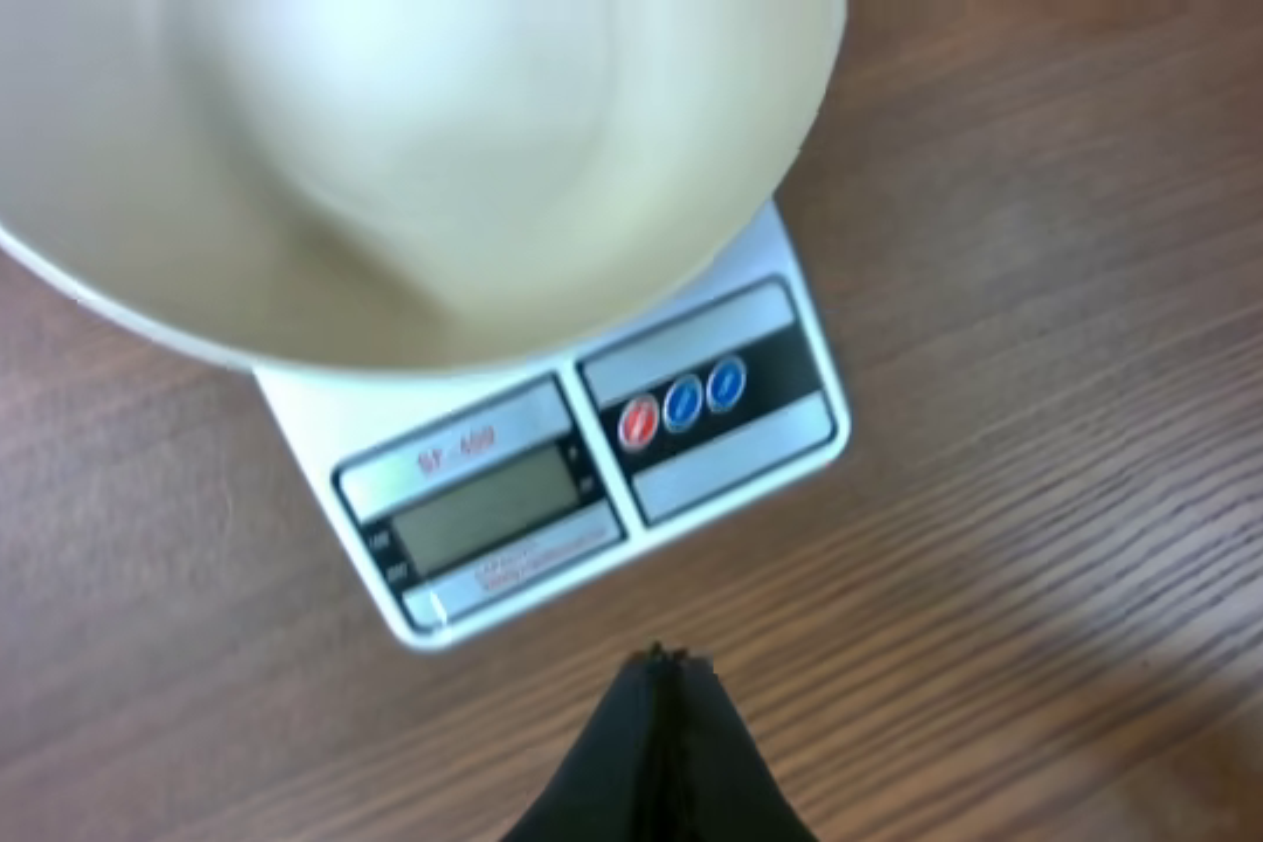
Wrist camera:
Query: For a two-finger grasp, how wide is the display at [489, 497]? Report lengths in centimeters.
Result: 2.0 centimeters
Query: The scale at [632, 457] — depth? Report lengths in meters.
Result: 0.223 meters
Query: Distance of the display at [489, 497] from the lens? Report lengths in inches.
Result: 8.5 inches
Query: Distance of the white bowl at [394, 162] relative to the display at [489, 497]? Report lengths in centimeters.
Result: 9.2 centimeters
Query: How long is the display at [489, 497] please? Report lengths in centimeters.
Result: 4.9 centimeters
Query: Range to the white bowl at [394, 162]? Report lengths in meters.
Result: 0.188 meters
